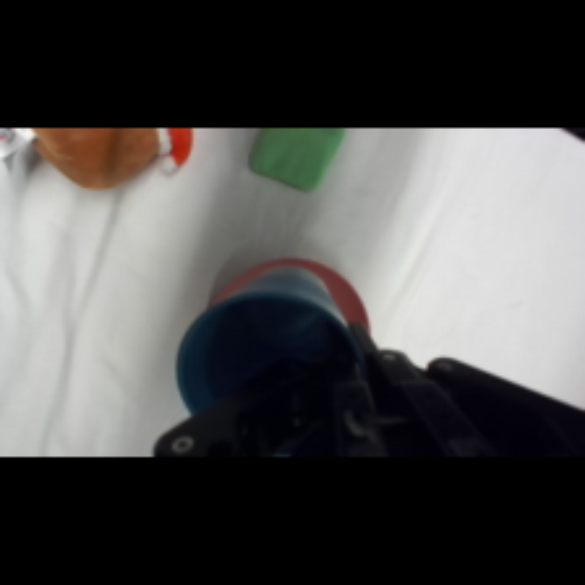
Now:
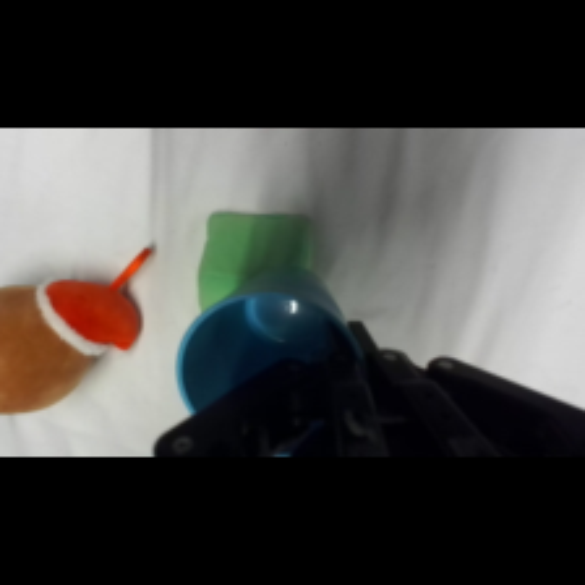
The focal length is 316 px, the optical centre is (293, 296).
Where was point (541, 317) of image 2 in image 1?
[463, 222]
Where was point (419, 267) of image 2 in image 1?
[403, 167]
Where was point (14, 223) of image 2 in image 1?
out of view
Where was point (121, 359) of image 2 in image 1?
[160, 180]
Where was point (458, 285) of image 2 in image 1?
[423, 187]
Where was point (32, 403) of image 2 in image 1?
[106, 162]
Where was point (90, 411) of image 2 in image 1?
[110, 225]
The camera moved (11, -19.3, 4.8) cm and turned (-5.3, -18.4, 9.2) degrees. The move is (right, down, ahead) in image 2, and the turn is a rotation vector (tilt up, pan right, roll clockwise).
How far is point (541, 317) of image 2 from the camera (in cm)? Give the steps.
Match in image 1: (463, 222)
Lens distortion: small
Corrected for the turn = (463, 222) rotated by (5.3, 18.4, -9.2) degrees = (615, 120)
Shift in y = 120 - 317 = -197 px
Pixels from centre = 120 - 296 = -176 px
Depth = (focal length × move down - pixels from centre × move ahead) / shift = (316 × (-19.3) - (-176) × 4.8) / (-197) = (-6098.8 - (-844.8)) / (-197) = -5254 / (-197) = 26.7 cm
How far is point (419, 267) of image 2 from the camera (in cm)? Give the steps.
Match in image 1: (403, 167)
Lens distortion: small
Corrected for the turn = (403, 167) rotated by (5.3, 18.4, -9.2) degrees = (513, 74)
Shift in y = 74 - 267 = -193 px
Pixels from centre = 74 - 296 = -222 px
Depth = (focal length × move down - pixels from centre × move ahead) / shift = (316 × (-19.3) - (-222) × 4.8) / (-193) = (-6098.8 - (-1065.6)) / (-193) = -5033.2 / (-193) = 26.1 cm
